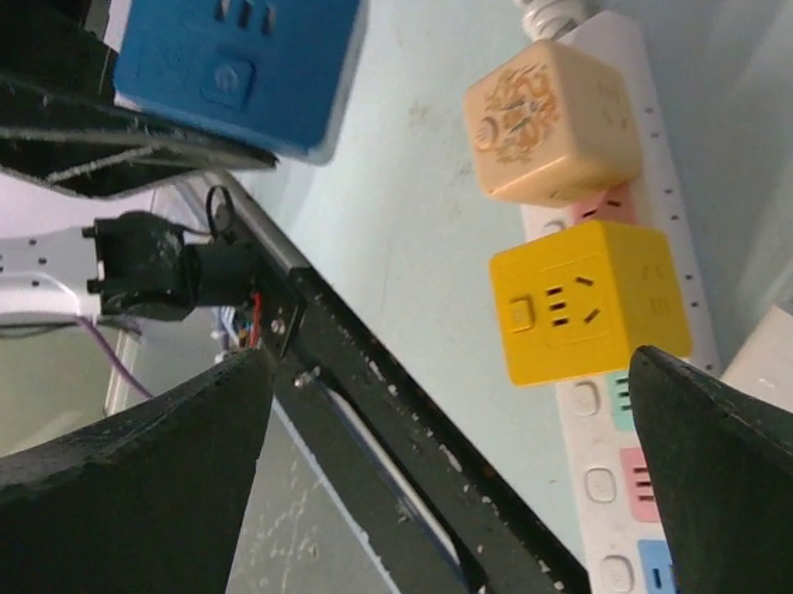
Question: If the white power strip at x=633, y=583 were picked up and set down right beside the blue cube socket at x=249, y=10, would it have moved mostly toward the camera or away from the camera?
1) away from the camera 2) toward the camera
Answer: 2

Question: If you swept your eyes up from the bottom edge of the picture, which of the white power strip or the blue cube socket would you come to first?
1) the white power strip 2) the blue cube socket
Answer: 1

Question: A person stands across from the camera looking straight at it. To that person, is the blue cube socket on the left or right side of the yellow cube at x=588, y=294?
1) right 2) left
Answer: 1

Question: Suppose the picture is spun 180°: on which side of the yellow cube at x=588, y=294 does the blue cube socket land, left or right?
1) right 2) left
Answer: 1

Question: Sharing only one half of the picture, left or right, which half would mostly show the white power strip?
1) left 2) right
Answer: 2

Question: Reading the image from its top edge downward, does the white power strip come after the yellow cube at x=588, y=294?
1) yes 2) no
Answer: 1

